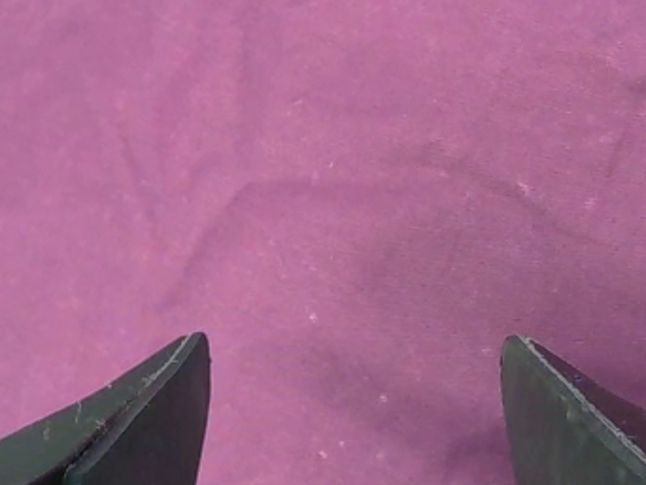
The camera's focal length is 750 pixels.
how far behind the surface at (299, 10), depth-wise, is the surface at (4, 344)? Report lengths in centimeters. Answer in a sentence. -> I'd say 5.4cm.
